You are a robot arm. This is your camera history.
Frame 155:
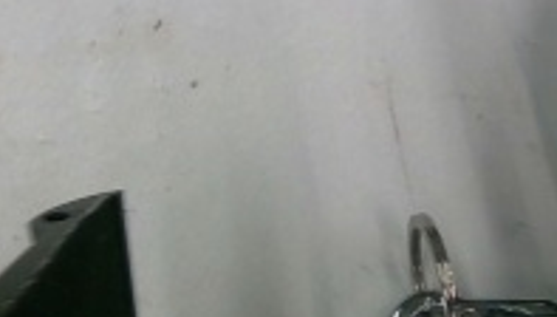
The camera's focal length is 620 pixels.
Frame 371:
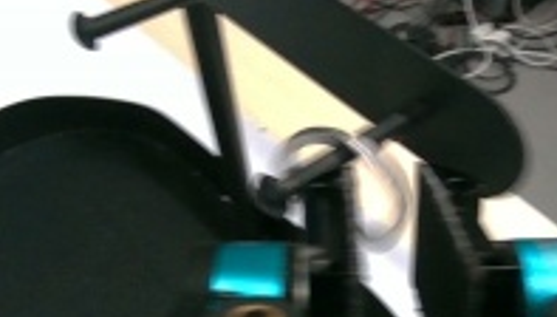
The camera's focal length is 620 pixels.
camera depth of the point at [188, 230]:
33.3 centimeters
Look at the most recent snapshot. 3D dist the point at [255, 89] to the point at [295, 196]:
33.7 centimeters
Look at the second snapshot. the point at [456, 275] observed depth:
8.3 centimeters
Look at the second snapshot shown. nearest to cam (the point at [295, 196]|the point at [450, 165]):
The point at [295, 196]
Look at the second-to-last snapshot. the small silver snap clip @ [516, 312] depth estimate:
12.4 centimeters
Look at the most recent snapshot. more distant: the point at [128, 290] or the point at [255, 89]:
The point at [255, 89]
